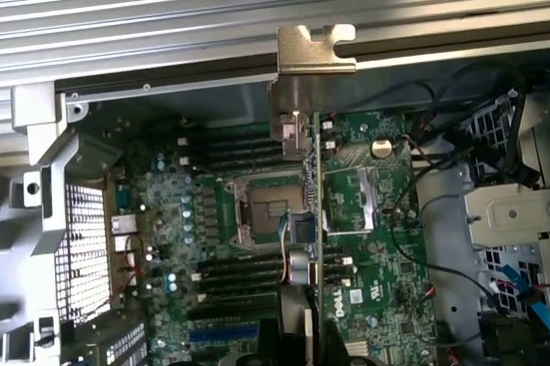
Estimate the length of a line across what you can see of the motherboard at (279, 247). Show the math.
Real span ≈ 29.6 cm
Endpoints: (126, 256), (422, 240)
Apparent span = √((422 - 126)² + (256 - 240)²) = 296 px
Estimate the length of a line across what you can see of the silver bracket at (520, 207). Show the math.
Real span ≈ 4.5 cm
Endpoints: (518, 186), (524, 242)
Apparent span = √((524 - 518)² + (242 - 186)²) = 56 px
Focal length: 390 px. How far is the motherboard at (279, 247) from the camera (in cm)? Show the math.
Depth = focal length · real span / apparent span = 390 · 29.6 / 296 = 39.0 cm
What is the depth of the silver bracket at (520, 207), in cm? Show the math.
Depth = focal length · real span / apparent span = 390 · 4.5 / 56 = 31.3 cm
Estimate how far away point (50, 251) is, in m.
0.255
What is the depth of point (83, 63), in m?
0.448
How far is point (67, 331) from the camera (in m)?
0.261
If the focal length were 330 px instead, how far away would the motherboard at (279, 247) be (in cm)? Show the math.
Depth = focal length · real span / apparent span = 330 · 29.6 / 296 = 33.0 cm
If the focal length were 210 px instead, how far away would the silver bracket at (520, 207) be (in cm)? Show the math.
Depth = focal length · real span / apparent span = 210 · 4.5 / 56 = 16.9 cm
